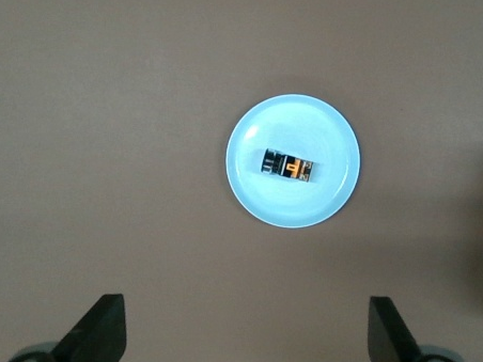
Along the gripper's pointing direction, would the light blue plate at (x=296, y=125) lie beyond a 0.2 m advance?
Yes.
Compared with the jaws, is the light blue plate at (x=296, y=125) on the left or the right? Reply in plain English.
The side of the gripper that the light blue plate at (x=296, y=125) is on is the right.
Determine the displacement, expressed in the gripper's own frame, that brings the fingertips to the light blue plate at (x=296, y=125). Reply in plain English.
The hand-frame displacement from the fingertips to the light blue plate at (x=296, y=125) is 0.043 m to the right, 0.077 m up and 0.432 m forward.
